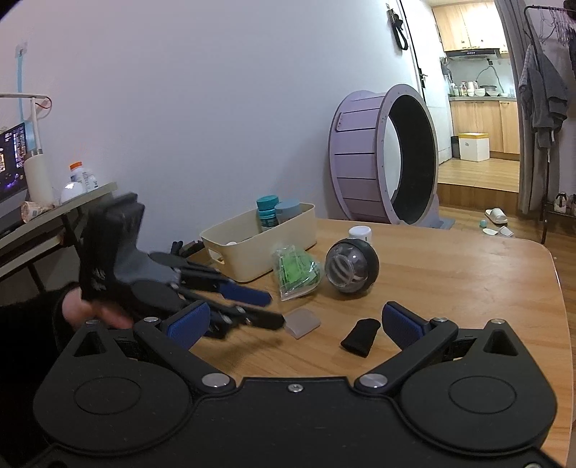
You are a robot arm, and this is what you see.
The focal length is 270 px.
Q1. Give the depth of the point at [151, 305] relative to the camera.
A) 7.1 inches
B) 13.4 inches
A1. A

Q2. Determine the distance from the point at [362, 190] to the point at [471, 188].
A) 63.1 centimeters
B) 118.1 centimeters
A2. B

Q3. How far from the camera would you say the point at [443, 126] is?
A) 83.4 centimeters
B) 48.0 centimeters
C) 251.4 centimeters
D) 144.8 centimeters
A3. C

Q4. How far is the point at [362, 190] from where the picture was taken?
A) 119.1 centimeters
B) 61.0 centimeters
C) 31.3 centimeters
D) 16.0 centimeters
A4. A

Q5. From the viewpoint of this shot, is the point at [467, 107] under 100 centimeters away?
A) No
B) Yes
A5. A

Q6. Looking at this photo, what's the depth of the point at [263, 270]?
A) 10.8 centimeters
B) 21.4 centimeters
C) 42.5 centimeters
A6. C

